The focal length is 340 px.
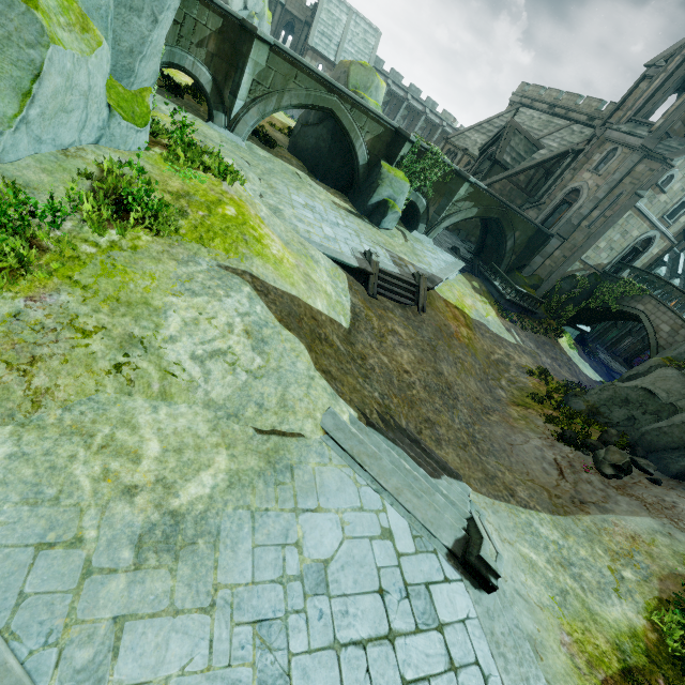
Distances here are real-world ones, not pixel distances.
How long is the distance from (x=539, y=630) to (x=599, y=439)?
9.49 meters

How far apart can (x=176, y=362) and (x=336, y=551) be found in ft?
13.4

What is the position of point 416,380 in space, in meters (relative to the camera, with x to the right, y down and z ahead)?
(2.64, 1.35, 12.16)

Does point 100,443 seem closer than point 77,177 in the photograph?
Yes

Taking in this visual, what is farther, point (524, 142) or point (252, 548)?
point (524, 142)

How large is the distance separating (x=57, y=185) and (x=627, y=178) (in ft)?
110

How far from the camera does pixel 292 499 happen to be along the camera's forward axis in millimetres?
5508

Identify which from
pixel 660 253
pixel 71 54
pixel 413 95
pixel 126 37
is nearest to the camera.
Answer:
pixel 71 54

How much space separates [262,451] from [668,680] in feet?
31.1

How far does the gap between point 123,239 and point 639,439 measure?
18.4m

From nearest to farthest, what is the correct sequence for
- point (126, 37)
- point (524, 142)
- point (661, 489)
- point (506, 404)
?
point (126, 37) < point (661, 489) < point (506, 404) < point (524, 142)

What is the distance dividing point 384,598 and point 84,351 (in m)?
5.88

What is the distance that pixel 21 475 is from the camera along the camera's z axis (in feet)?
13.2

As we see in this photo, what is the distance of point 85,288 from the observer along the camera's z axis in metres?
5.68

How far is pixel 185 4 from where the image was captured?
49.9 ft

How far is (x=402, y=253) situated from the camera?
1978cm

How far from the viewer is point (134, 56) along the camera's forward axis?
27.9 ft

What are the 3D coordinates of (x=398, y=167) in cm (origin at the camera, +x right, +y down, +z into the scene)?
(354, -1102, 2156)

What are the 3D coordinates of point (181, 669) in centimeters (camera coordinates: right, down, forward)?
(-167, 339, 355)

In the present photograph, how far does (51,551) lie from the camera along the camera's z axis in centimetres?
369

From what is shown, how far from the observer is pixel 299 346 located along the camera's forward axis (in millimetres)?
7887

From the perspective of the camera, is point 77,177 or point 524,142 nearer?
point 77,177

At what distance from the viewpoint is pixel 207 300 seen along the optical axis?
273 inches
